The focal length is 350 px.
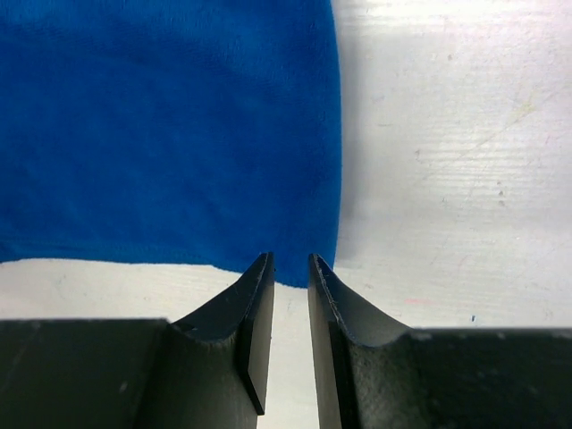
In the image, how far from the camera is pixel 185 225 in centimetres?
21.5

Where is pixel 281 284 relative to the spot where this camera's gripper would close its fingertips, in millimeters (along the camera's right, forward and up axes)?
(-6, 74, -23)

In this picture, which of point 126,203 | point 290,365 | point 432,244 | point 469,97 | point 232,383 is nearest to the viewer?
point 232,383

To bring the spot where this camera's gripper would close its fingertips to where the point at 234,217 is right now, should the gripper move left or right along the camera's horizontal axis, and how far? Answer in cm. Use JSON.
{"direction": "left", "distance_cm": 3.2}

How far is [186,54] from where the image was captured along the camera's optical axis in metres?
0.162

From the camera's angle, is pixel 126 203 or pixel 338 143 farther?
pixel 126 203

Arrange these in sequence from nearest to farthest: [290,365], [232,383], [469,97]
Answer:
[232,383]
[469,97]
[290,365]

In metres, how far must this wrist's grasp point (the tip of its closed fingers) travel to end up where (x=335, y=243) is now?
0.053

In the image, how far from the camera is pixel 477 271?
0.188 metres

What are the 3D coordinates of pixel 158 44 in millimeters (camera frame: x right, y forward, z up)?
(-63, 163, 82)

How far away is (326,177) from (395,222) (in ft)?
0.148

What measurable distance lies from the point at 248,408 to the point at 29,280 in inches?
11.69

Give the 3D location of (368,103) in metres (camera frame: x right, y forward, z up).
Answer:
(0.035, 0.164, 0.055)

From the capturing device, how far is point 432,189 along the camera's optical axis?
0.574 ft

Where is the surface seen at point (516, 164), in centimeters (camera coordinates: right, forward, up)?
(10.3, 16.1, 2.6)

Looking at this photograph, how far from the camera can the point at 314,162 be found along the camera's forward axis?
17.5 centimetres

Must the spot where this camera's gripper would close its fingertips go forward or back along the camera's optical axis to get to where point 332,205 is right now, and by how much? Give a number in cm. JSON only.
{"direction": "forward", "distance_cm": 3.5}

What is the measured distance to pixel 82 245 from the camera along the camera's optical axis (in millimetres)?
242

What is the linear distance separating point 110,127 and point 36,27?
0.184 ft

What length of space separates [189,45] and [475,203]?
15.5 centimetres

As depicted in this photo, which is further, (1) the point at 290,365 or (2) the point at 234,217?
(1) the point at 290,365

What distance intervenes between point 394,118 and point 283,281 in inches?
4.39

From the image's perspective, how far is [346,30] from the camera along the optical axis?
0.153m

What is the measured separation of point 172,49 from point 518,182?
0.174 meters

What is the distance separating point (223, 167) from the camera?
0.189 meters

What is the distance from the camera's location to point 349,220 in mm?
193

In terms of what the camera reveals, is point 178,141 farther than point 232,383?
Yes
